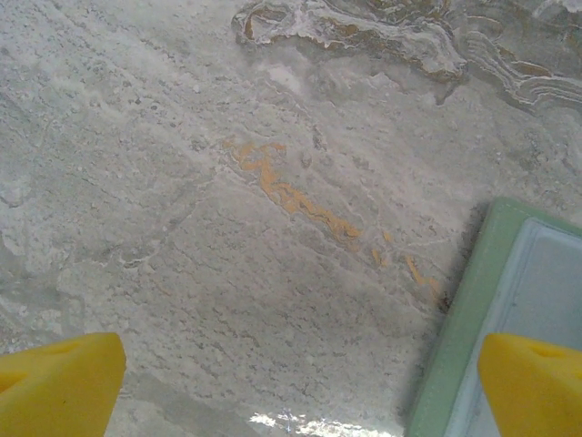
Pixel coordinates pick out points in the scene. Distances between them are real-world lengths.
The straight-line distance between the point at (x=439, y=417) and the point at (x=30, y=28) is 10 inches.
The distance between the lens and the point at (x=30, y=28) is 7 inches.
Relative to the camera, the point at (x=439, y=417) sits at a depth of 6 inches.
